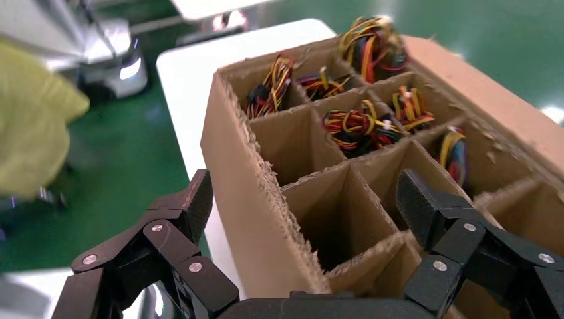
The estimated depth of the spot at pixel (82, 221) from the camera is 125.3cm.
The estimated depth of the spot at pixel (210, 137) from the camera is 41.0cm.
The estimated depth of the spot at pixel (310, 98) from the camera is 39.4cm.
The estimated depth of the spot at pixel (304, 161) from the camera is 40.4cm.
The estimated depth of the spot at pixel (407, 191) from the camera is 13.5cm.
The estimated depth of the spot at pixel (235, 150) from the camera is 33.0cm.
